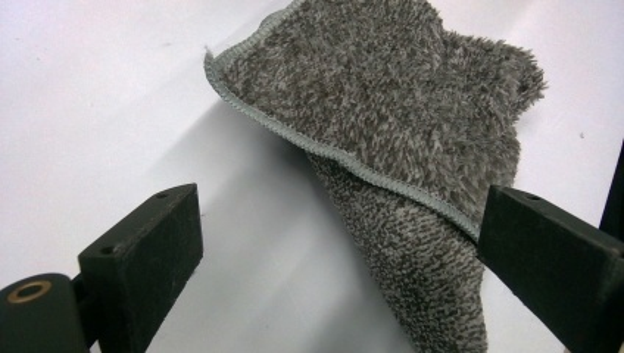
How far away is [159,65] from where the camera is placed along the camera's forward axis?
0.19m

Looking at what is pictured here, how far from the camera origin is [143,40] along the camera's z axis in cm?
19.5

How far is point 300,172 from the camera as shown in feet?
0.53

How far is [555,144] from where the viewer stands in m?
0.18

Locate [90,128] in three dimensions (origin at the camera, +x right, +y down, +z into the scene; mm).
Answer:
(-116, -25, 166)

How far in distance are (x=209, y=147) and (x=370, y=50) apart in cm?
9.3

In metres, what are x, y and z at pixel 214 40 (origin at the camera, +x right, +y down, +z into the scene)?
(-0.061, -0.085, 0.198)

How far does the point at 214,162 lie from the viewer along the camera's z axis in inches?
6.36

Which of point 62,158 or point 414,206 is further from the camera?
point 62,158

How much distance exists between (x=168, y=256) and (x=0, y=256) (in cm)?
11.6

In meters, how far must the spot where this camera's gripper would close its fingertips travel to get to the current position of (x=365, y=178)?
0.01

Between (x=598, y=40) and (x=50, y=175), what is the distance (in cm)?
34.7

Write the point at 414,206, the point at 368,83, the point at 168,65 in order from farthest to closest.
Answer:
the point at 168,65
the point at 368,83
the point at 414,206

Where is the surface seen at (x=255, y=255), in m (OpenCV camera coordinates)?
(-0.025, 0.035, 0.143)

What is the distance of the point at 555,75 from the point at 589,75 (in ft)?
0.08

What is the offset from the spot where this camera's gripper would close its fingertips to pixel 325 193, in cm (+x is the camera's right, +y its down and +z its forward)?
(-0.3, 0.1, 4.3)

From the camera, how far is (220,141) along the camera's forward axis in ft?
0.55

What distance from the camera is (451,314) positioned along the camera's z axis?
0.348ft

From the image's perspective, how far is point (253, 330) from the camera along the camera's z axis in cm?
13.1

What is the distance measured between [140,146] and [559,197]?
0.22m

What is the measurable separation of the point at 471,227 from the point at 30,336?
0.12 metres

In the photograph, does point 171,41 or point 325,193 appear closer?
point 325,193

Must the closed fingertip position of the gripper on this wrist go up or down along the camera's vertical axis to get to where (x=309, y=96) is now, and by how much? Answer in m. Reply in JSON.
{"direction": "up", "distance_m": 0.042}

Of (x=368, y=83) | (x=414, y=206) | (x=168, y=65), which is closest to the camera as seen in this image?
(x=414, y=206)

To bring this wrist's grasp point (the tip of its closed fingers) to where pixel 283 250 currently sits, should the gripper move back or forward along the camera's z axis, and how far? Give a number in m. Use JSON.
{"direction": "forward", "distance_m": 0.031}

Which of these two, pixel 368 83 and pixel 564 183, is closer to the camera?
pixel 368 83

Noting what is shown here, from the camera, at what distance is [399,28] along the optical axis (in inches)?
6.50
